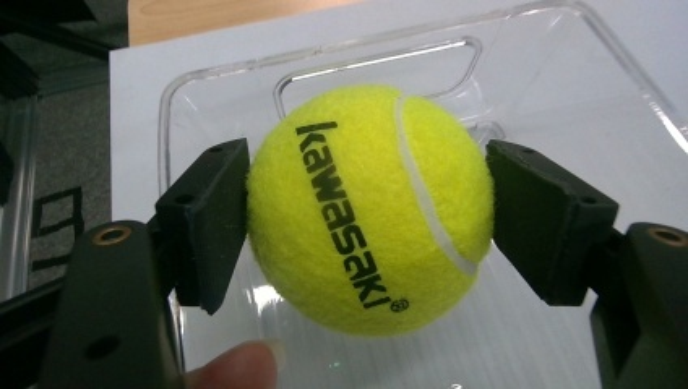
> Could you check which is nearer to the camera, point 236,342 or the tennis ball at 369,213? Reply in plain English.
The closer one is the tennis ball at 369,213.
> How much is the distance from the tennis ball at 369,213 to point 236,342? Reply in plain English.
~110 millimetres
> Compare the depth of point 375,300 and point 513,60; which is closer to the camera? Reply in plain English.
Point 375,300 is in front.
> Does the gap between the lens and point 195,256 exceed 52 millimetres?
Yes
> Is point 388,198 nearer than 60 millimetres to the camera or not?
No
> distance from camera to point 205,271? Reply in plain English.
Its depth is about 80 millimetres.
